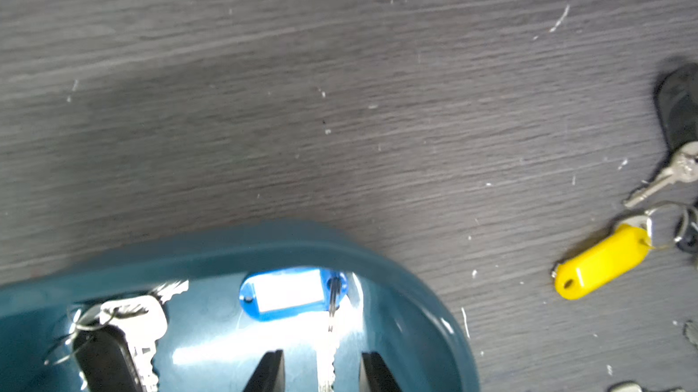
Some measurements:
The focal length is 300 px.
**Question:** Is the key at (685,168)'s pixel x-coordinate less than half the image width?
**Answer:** No

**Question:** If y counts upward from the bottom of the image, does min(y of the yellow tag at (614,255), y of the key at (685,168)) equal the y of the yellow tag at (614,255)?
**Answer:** Yes

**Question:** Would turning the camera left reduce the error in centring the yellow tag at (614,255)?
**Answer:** No

